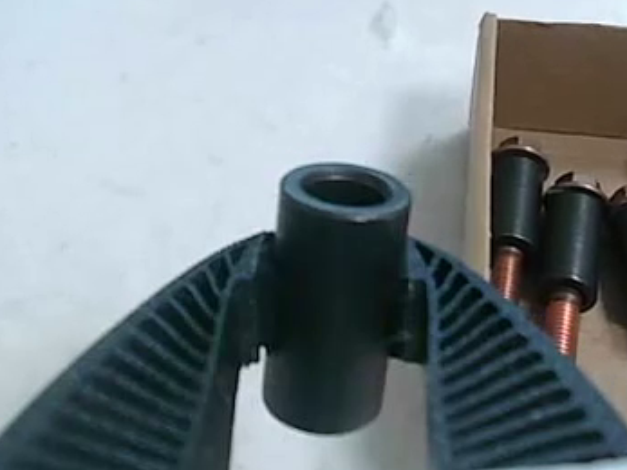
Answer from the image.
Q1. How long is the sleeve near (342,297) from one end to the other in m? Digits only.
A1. 0.043

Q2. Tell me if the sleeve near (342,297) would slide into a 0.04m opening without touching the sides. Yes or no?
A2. yes

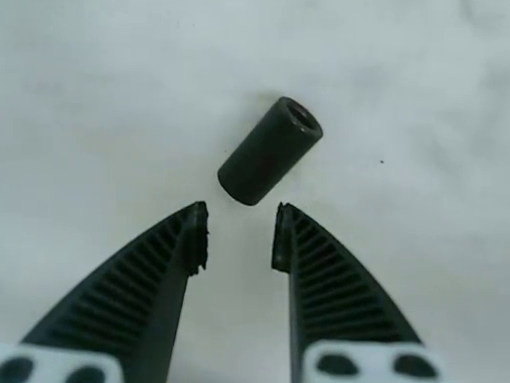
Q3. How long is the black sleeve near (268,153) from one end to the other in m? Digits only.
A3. 0.042

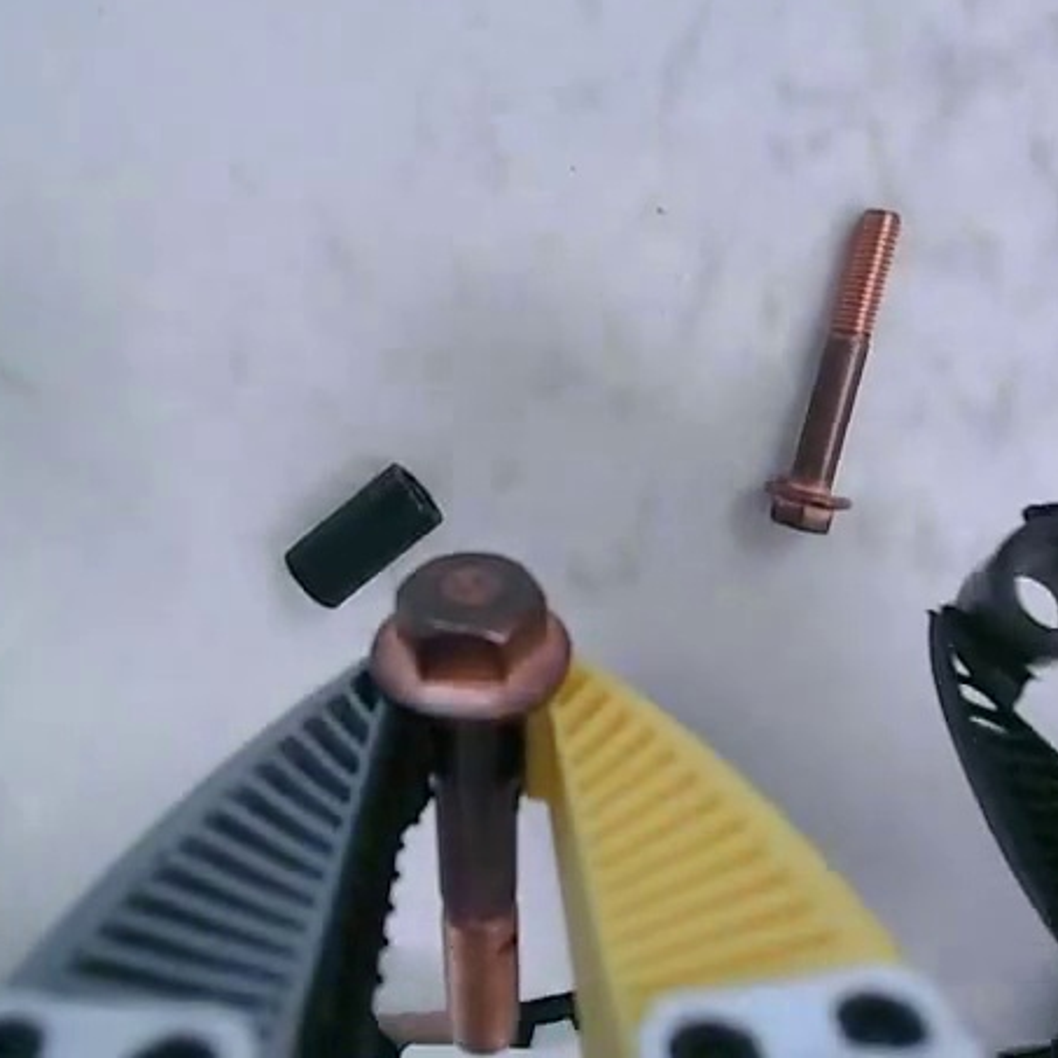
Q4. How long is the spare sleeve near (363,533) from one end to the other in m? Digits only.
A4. 0.038

